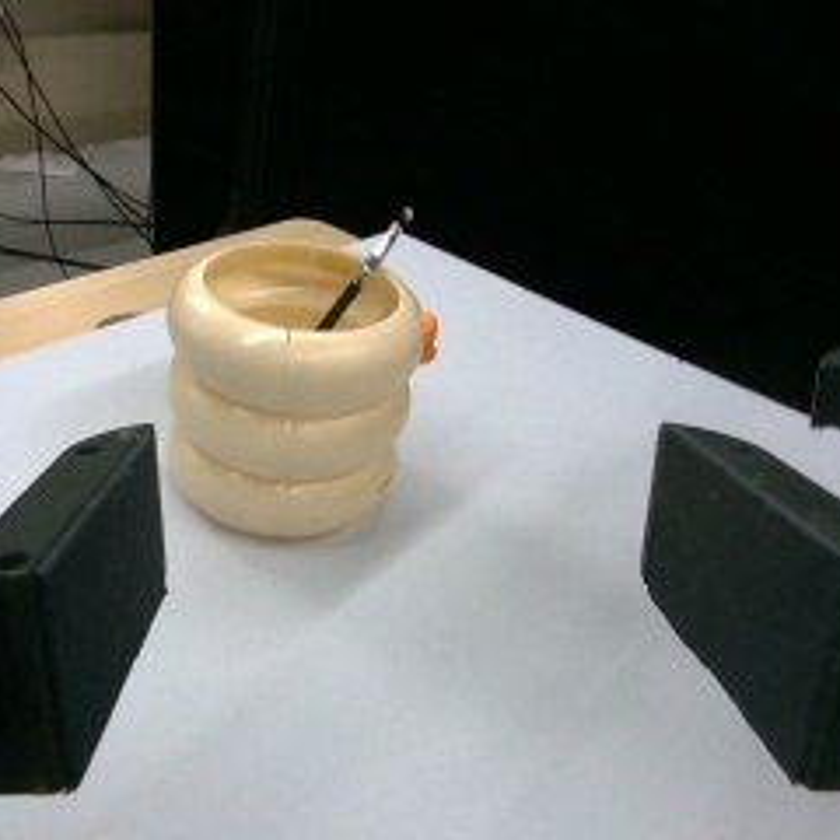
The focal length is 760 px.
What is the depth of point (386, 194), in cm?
126.2
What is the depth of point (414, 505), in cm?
35.6
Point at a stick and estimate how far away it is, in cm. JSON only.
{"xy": [362, 274], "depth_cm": 32.4}
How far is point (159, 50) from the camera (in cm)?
141.4
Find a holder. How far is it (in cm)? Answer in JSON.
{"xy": [292, 383], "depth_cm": 27.0}
